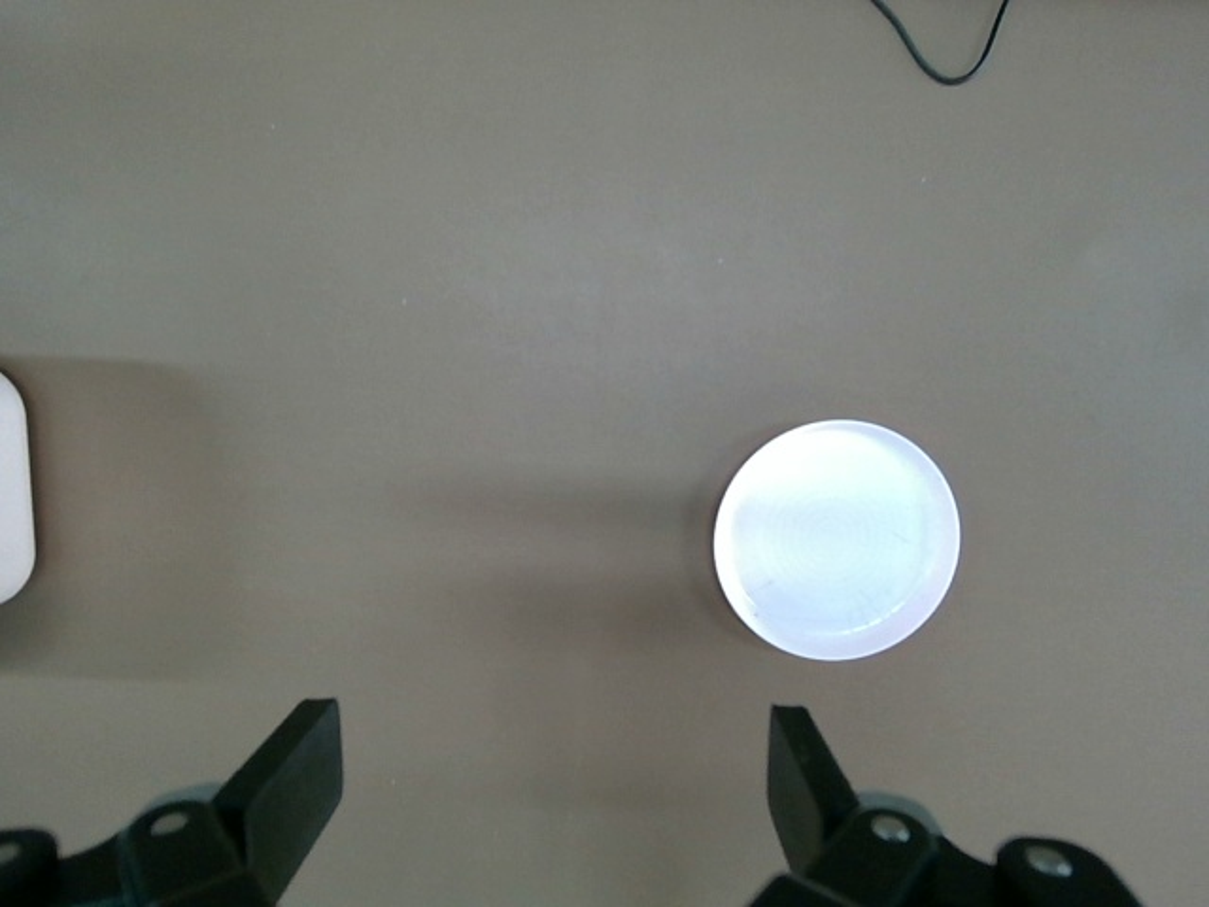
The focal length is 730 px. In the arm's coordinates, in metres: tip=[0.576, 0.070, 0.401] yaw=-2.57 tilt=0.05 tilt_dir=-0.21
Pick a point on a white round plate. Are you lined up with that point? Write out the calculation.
White round plate: pixel (837, 533)
Spot straight below the gripper: (608, 491)
Error right in the picture ≈ 0.176 m
Error up in the picture ≈ -0.035 m
Picture right, in the arm's axes = (cos(yaw), sin(yaw)) = (cos(-2.57), sin(-2.57)) = (-0.841, -0.541)
Picture up, in the arm's axes = (-sin(yaw), cos(yaw)) = (0.541, -0.841)
Move = error right × picture right + error up × picture up = 0.176 × (-0.841, -0.541) + (-0.035) × (0.541, -0.841) = (-0.167, -0.066) m
New position = tip + move = (0.576, 0.070) + (-0.167, -0.066) = (0.409, 0.004) m
Length of the move = √((-0.167)² + (-0.066)²) = 0.180 m
Lined up (within 0.02 m)? 0.180 ≥ 0.02, so no
